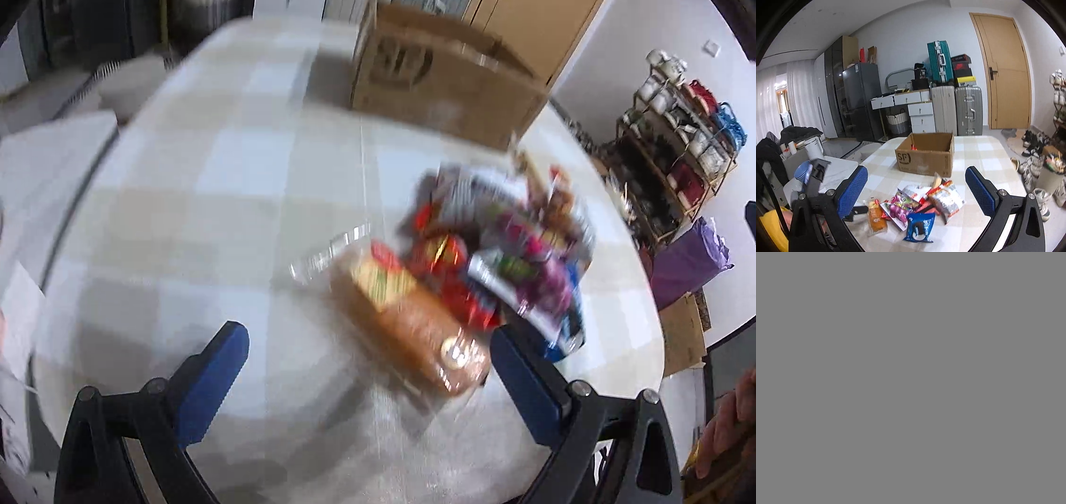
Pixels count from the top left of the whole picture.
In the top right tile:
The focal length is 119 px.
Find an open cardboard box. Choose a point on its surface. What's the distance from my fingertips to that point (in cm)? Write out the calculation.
Where the fingertips would meet: at (918, 167), depth ≈ 12.9 cm
Open cardboard box: at (924, 157), depth ≈ 42.1 cm
Forward = object depth - fingertip depth = 42.1 - 12.9 = 29.2 cm
Right of the fingertips ≈ 2.6 cm
Down from the fingertips ≈ 4.3 cm
Straight-line distance = √(forward² + right² + down²) = √(29.2² + 2.6² + 4.3²) = 29.6 cm
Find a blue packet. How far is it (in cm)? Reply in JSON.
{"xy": [920, 226], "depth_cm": 21.4}
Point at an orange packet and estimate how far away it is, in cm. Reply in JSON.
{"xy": [876, 215], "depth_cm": 25.1}
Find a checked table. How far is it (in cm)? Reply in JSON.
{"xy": [978, 155], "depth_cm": 51.4}
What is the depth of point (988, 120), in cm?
201.1
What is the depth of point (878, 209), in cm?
26.9
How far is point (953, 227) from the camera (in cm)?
22.4
